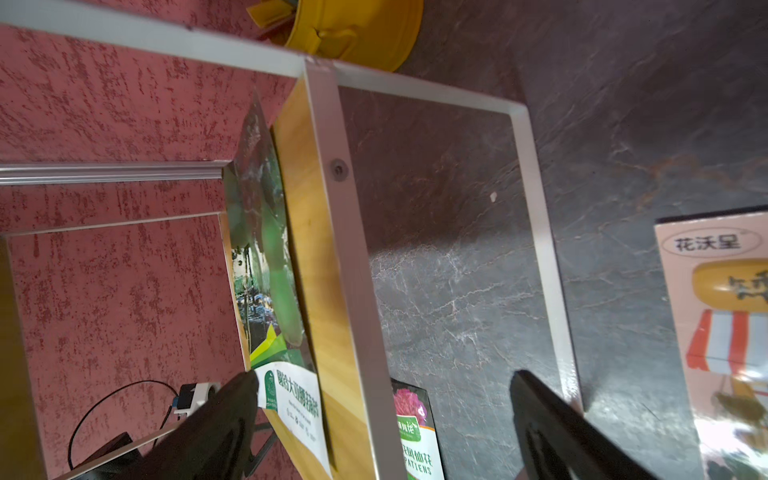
Verify: TCP axis passes within 4 centimeters of the seed bag located at (265, 265).
Answer: no
Suppose you drive the end effector forward by 10 centimeters. Would you still come up short of the seed bag located at (265, 265)?
Answer: no
